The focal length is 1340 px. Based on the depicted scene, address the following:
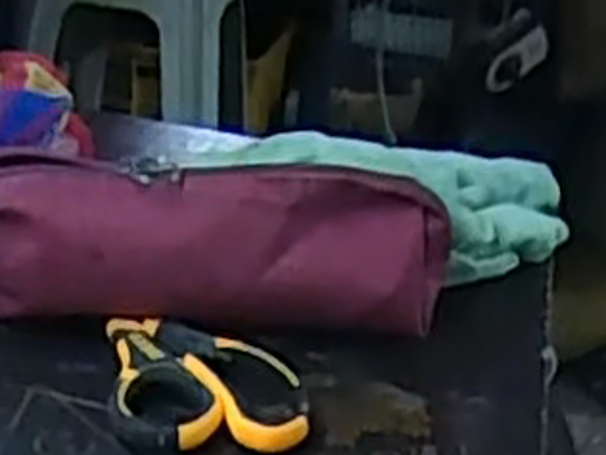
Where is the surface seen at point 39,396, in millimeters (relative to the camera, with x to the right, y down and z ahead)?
(-110, 70, 551)

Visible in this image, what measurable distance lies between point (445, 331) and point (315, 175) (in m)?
0.099

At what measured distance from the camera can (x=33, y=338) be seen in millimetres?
589

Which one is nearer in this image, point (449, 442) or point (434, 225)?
point (449, 442)

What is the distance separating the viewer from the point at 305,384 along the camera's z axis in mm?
578

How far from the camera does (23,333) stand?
0.592m

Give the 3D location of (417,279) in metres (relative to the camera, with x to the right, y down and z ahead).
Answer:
(0.051, 0.023, 0.612)

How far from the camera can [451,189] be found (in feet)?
2.219

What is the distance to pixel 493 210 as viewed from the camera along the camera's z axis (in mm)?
687

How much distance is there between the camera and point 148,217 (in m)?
0.585

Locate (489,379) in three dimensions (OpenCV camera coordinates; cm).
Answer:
(8.2, 6.6, 59.5)

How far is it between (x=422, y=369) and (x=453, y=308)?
69 millimetres

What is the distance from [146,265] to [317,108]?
1.696 metres

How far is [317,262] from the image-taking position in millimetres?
601

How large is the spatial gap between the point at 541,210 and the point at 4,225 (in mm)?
299

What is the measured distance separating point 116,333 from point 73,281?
0.030 meters

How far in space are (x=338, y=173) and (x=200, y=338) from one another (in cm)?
9.8

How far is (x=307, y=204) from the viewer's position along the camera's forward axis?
0.599 metres

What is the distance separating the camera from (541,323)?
0.655 metres
